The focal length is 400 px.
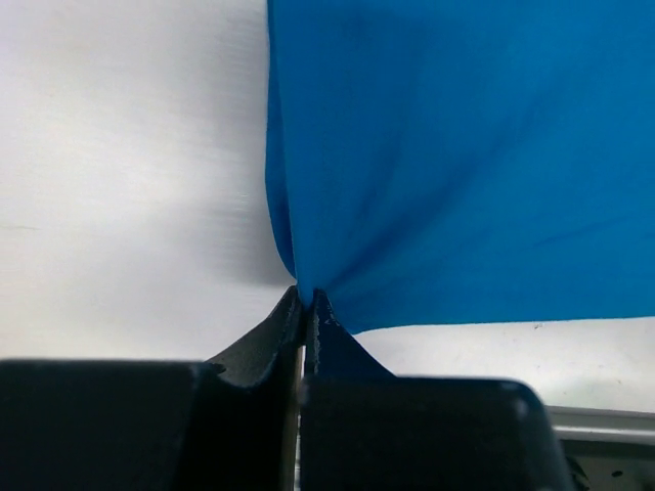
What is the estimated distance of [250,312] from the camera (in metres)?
0.18

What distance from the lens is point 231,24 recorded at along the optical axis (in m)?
0.12

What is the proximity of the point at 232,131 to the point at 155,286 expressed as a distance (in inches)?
3.12

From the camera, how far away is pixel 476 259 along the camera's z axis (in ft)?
0.57

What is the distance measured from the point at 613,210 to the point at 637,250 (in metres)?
0.03

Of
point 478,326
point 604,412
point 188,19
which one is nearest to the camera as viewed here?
point 188,19

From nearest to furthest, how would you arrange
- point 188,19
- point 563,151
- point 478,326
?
point 188,19 < point 563,151 < point 478,326

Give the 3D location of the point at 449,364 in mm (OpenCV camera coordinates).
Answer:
(63, 60, 205)

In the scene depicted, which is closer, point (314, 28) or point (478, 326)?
point (314, 28)

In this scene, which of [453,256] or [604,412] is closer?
[453,256]

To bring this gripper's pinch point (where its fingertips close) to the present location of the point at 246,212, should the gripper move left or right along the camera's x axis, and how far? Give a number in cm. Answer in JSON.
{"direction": "left", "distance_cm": 2.6}

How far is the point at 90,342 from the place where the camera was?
0.19 m

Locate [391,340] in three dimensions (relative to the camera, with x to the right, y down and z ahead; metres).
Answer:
(0.032, 0.045, 0.195)

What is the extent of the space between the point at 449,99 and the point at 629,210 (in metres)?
0.10

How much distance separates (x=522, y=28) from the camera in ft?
0.43

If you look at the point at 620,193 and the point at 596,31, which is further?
the point at 620,193

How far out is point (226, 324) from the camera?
7.39 inches

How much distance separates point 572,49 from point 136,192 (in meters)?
0.17

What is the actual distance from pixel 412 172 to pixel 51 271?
157mm

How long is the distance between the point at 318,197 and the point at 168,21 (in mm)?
76

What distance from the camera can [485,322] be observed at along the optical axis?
192 mm

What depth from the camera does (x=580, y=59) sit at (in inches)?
5.42

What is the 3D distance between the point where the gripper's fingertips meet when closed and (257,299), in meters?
0.04

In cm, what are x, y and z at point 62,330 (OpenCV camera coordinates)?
(-12.4, 3.9, 18.7)

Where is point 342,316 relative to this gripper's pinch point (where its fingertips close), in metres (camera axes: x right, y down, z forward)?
(0.013, 0.014, 0.035)

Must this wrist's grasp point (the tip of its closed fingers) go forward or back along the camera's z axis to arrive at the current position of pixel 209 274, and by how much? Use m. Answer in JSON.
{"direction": "forward", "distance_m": 0.024}

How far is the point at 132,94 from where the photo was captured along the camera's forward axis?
0.443 ft
